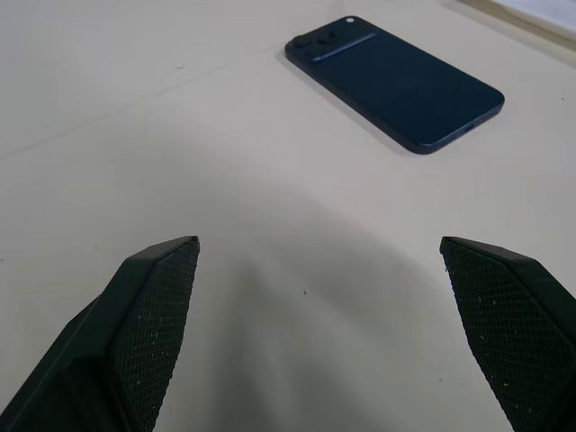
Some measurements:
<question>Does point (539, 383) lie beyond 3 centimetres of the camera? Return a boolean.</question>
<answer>true</answer>
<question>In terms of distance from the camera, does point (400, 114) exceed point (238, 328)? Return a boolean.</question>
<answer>true</answer>
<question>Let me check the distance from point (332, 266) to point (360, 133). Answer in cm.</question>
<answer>9.3 centimetres</answer>
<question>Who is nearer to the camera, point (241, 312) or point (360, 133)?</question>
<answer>point (241, 312)</answer>
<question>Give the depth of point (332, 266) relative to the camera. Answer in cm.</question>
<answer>14.9 centimetres</answer>
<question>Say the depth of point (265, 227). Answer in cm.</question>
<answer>16.5 centimetres</answer>
